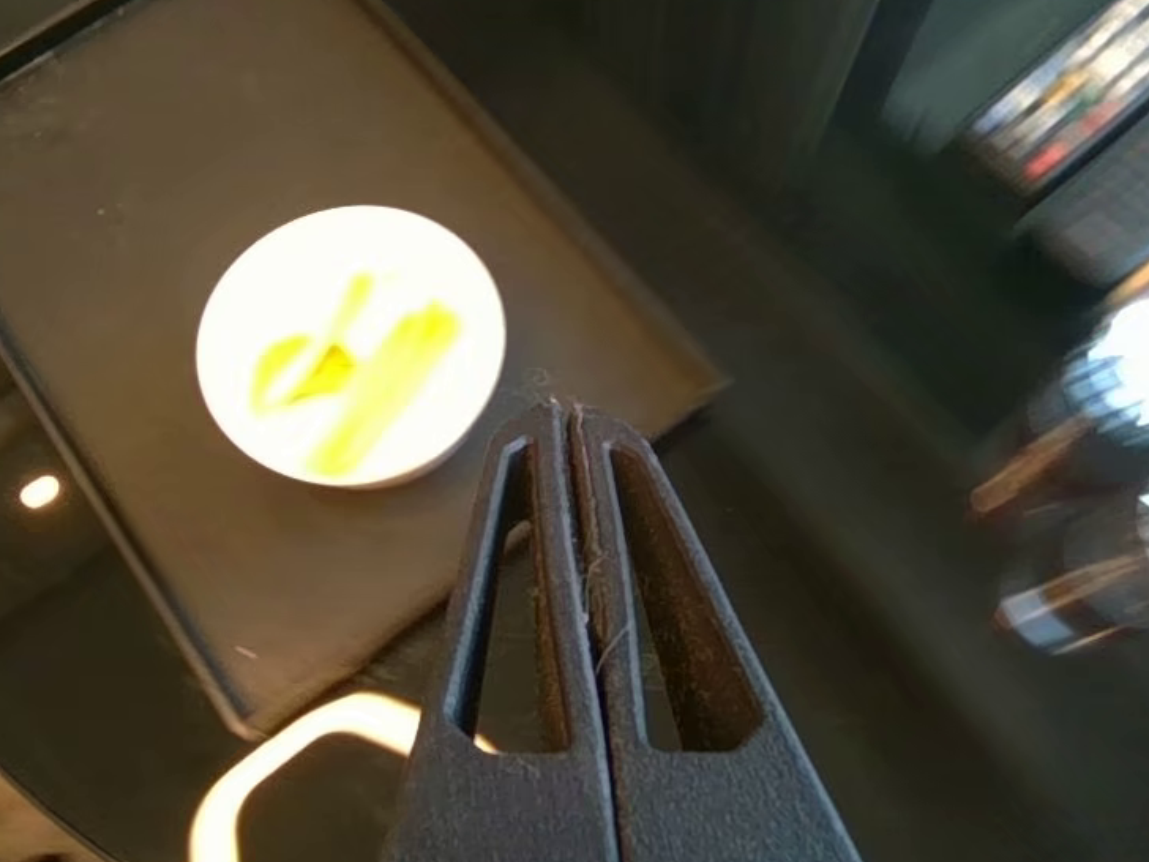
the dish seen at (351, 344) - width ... 13.0 cm
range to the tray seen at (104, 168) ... 49.9 cm
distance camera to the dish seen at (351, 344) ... 45.5 cm
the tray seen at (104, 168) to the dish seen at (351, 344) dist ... 16.5 cm
